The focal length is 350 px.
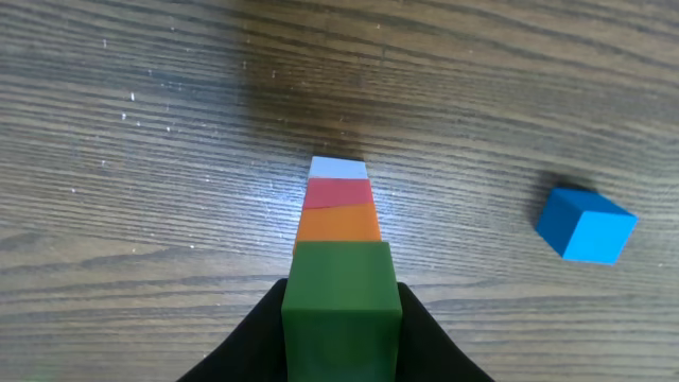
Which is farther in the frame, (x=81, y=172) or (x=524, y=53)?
(x=81, y=172)

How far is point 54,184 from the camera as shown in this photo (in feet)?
0.575

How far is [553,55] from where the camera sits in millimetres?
151

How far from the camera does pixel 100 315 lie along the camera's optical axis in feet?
0.687

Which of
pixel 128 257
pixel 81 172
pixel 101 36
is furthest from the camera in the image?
pixel 128 257

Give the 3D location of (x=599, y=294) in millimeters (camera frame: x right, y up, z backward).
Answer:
(155, -59, -203)

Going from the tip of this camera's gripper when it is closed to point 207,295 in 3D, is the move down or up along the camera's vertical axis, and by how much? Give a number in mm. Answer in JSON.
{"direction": "down", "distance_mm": 29}

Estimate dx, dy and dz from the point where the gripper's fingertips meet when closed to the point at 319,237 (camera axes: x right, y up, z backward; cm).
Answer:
(-0.6, 1.7, -0.8)

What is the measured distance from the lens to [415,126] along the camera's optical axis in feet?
0.536

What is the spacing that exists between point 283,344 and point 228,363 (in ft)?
0.041

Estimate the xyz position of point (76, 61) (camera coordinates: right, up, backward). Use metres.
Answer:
(-0.115, 0.059, -0.152)

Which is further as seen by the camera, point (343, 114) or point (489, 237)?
point (489, 237)

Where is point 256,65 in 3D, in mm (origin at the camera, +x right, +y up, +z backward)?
(-36, 57, -152)

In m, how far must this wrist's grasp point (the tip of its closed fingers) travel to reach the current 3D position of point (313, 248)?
0.020

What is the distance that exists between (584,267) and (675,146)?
0.244ft

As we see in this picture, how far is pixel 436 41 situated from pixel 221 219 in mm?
135

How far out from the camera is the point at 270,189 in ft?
0.579

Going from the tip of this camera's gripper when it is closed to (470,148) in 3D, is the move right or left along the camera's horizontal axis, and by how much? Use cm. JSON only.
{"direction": "right", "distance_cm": 6.4}

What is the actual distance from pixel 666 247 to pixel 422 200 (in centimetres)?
14.0

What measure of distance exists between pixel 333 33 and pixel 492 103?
7.9cm

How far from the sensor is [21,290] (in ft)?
0.662

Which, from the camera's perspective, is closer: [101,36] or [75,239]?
[101,36]

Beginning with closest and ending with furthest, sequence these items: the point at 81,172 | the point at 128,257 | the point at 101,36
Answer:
the point at 101,36
the point at 81,172
the point at 128,257

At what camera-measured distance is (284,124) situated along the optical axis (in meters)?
0.163

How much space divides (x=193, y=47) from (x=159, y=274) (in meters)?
0.126

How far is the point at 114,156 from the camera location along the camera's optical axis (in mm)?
169

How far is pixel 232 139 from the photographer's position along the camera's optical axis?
16.6cm
